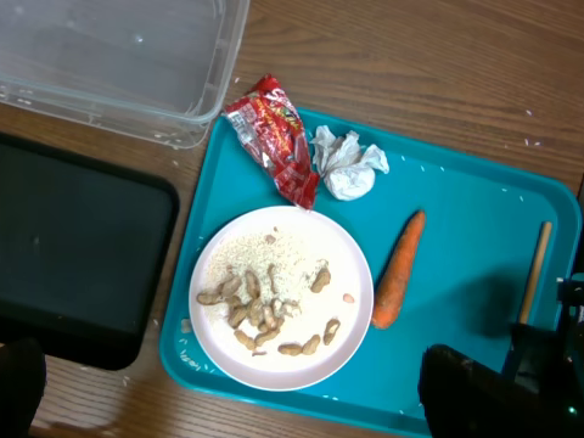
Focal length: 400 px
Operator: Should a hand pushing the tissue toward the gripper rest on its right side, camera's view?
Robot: yes
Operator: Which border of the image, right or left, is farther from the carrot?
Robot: left
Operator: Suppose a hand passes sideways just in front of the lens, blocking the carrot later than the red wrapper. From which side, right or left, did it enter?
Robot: left
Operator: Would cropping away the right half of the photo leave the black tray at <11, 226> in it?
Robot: yes
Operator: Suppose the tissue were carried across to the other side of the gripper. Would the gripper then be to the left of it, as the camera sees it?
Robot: no
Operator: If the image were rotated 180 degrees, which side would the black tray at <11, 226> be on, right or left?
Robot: right
